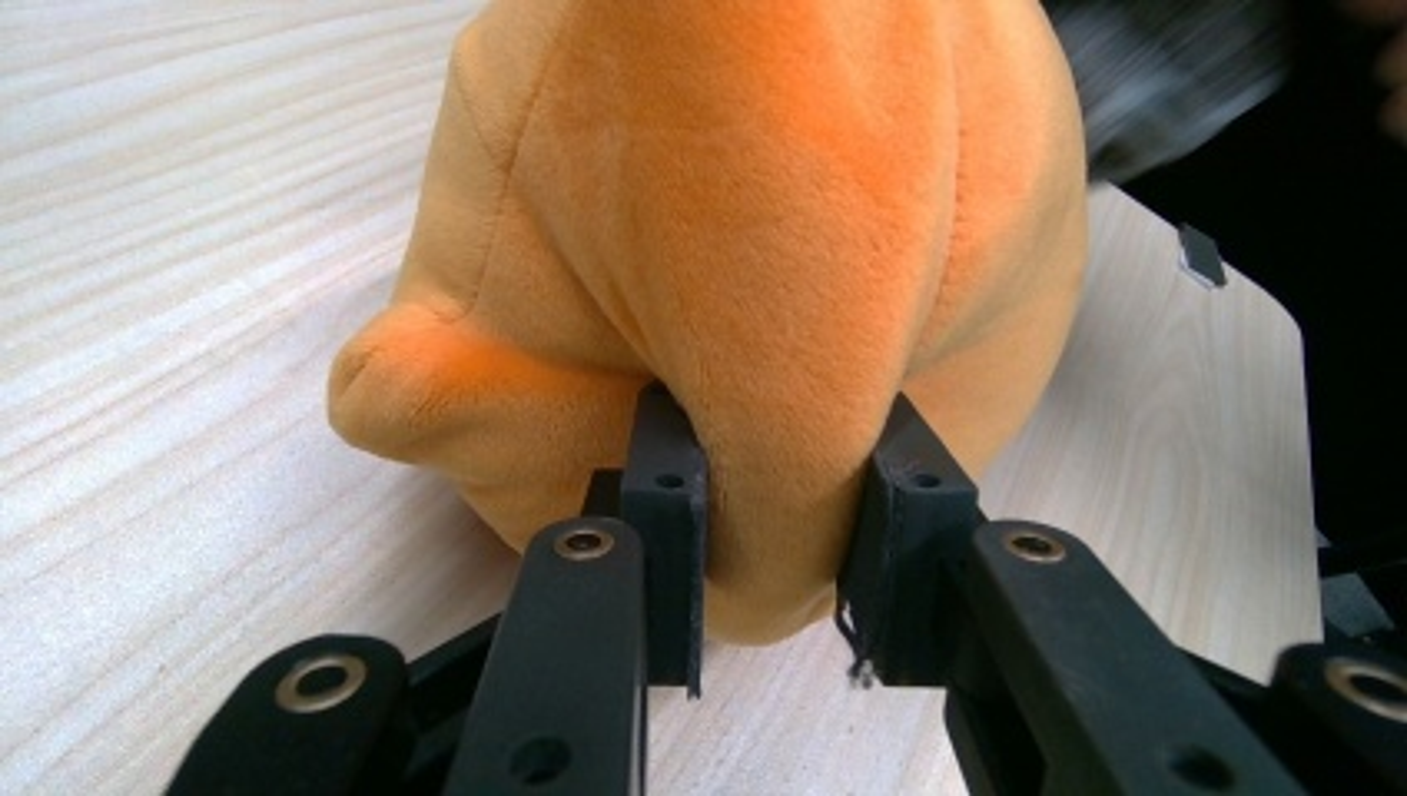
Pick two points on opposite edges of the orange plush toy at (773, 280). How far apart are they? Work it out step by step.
True size ≈ 10.5 cm
Edge pixels: (430, 149), (1043, 384)
Size in pixels = √((1043 - 430)² + (384 - 149)²) = 657 px
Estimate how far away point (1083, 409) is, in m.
0.253
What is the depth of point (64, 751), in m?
0.106
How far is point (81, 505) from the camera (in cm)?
12.5
